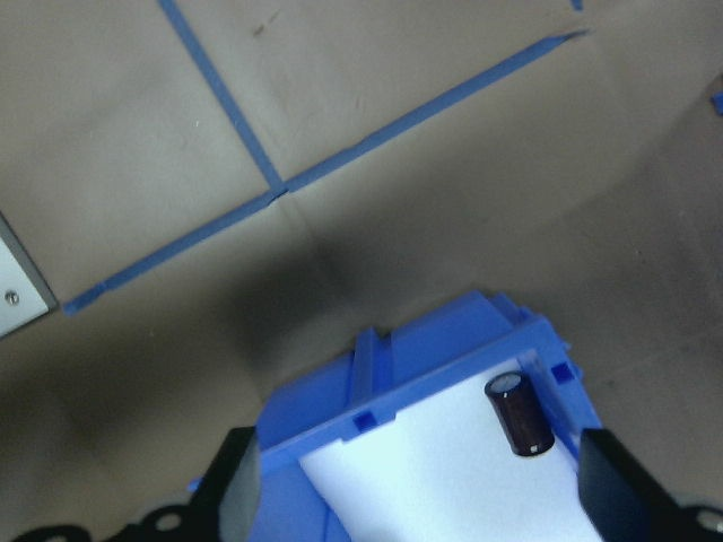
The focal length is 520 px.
The spot at pixel (472, 507) sits 39.5 cm from the camera.
Measured from the camera, the spot at pixel (75, 437) is 41.5 cm away.
Of the pair the spot at pixel (480, 311) and the spot at pixel (80, 456), the one farther out is the spot at pixel (80, 456).
The distance between the camera and the spot at pixel (551, 433) comes out to 35.4 cm.
The spot at pixel (590, 211) lies at a distance from the spot at pixel (75, 437) of about 42.9 cm.
The spot at pixel (307, 254) lies at roughly 38.1 cm from the camera.
The spot at pixel (590, 211) has a depth from the camera of 36.7 cm.
